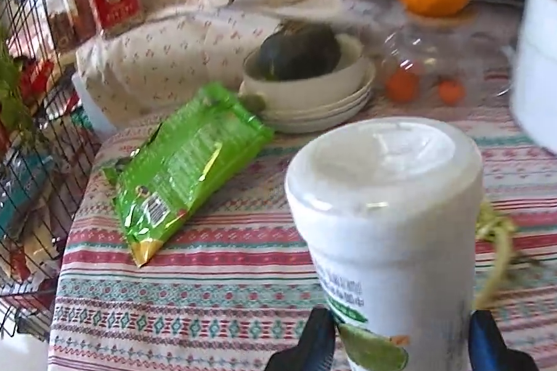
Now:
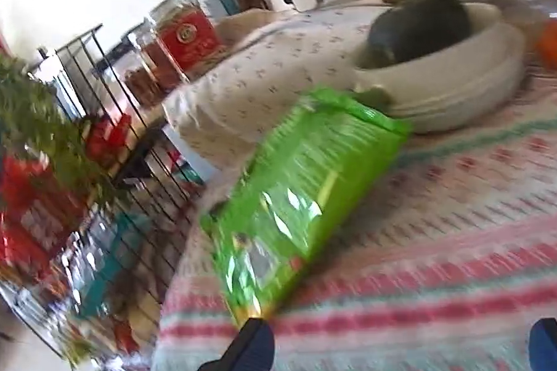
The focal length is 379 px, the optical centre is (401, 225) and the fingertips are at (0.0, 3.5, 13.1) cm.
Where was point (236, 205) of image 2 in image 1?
[140, 164]
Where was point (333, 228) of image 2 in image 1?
[209, 194]
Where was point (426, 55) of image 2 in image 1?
[300, 79]
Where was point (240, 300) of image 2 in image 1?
[136, 237]
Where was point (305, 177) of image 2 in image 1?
[196, 155]
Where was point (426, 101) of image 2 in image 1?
[291, 112]
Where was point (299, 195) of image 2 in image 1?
[190, 166]
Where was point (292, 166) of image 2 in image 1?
[188, 145]
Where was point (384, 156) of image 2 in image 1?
[252, 151]
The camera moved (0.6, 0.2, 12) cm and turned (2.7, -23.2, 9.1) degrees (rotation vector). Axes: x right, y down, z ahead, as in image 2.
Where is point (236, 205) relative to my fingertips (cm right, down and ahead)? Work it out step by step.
Same point in image 1: (140, 164)
Lens distortion: too large to triangulate
Depth ≈ 28.4 cm
Right of the camera ≈ -13.2 cm
Down from the camera ≈ -1.6 cm
Offset = (right, down, depth) - fingertips = (-13.2, -1.6, 28.4) - (0.0, 3.5, 13.1) = (-13.2, -5.1, 15.3) cm
Between the fingers? no
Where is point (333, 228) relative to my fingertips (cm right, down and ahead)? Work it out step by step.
Same point in image 1: (209, 194)
Lens distortion: too large to triangulate
Depth ≈ 24.3 cm
Right of the camera = (x - centre x) × depth / focal length = (333 - 401) × 24.3 / 379 = -4.4 cm
Down from the camera = (y - centre y) × depth / focal length = (228 - 225) × 24.3 / 379 = 0.2 cm
Offset = (right, down, depth) - fingertips = (-4.4, 0.2, 24.3) - (0.0, 3.5, 13.1) = (-4.4, -3.3, 11.2) cm
Between the fingers? no
